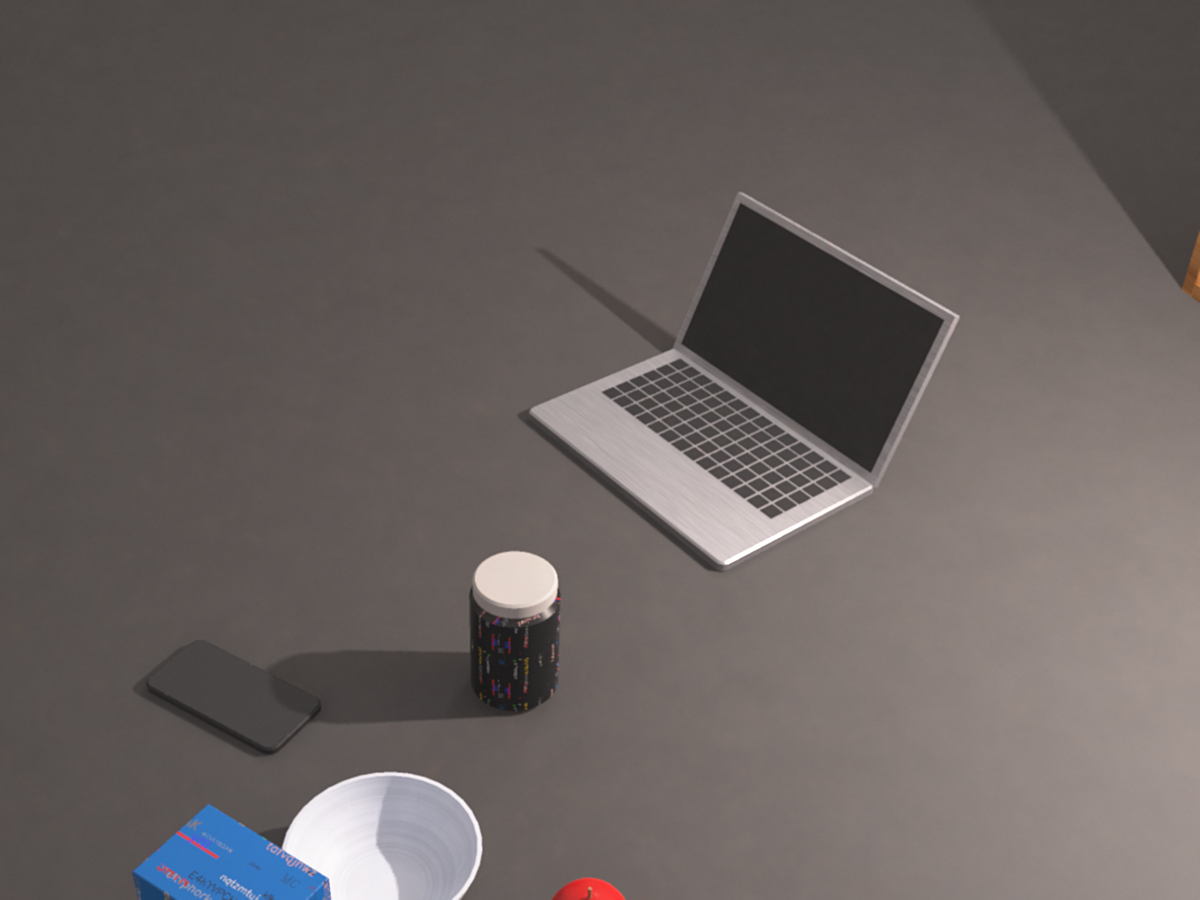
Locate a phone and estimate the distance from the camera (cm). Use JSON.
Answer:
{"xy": [234, 696], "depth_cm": 128.2}

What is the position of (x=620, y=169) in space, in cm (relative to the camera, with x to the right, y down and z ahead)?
(2.8, -38.2, 210.0)

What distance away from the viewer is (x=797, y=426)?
1.60m

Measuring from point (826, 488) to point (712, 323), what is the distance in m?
0.26

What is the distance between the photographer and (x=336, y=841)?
1158 millimetres

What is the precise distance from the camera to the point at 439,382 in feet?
5.50

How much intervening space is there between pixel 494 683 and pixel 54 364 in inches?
27.90

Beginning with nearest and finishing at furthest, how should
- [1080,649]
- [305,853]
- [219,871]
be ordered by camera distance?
[219,871] < [305,853] < [1080,649]

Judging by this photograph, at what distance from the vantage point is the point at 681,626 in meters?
1.38

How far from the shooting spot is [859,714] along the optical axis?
1303mm

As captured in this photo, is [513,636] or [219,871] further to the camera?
[513,636]

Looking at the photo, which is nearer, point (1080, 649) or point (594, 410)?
point (1080, 649)

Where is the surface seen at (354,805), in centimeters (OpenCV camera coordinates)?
(-18.6, 26.9, 116.8)

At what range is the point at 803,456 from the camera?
5.153ft

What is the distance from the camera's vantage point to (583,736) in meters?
1.27

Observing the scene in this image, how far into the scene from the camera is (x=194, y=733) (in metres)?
1.26

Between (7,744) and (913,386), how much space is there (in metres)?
0.88

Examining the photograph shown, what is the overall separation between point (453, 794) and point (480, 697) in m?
0.14
